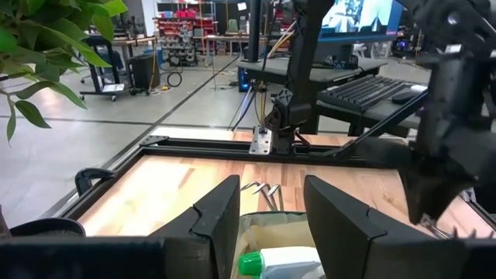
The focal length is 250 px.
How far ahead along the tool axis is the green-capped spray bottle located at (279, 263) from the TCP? 4 cm
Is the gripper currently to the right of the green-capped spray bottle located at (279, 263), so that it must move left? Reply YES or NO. NO
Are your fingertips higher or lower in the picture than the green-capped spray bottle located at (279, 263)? higher
